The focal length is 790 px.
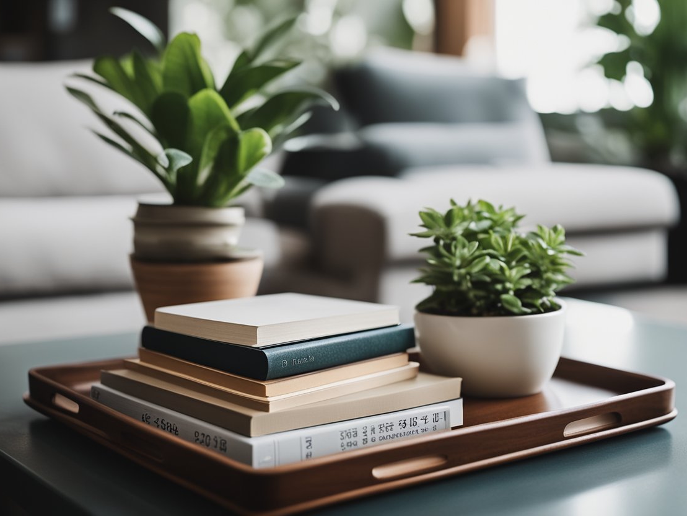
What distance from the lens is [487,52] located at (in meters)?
5.48

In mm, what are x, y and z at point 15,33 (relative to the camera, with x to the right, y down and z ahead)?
(-1691, -1159, 4103)

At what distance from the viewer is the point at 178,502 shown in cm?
48

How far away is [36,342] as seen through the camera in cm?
108

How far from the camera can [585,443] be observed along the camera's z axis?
59 cm

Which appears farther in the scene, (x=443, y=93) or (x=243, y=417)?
(x=443, y=93)

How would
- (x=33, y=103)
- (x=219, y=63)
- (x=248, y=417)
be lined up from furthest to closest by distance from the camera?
(x=219, y=63) → (x=33, y=103) → (x=248, y=417)

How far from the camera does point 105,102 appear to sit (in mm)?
2414

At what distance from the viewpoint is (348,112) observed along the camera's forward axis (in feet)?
9.93

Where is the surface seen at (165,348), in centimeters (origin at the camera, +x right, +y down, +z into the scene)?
(-14, 7, 61)

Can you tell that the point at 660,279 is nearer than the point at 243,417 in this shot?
No

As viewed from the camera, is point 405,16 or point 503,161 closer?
point 503,161

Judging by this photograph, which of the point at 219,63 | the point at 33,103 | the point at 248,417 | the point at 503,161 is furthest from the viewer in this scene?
the point at 219,63

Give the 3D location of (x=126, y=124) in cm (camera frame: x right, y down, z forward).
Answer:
(-67, -41, 243)

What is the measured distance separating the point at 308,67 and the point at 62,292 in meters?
3.42

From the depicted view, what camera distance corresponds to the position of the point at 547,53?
16.9 ft

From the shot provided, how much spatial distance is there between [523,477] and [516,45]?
5211 mm

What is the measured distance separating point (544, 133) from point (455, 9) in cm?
197

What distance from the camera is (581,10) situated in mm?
4915

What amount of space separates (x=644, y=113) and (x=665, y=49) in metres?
0.35

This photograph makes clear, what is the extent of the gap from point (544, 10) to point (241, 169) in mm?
4798

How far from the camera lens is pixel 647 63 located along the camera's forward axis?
12.3 ft

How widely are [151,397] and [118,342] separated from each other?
19.8 inches
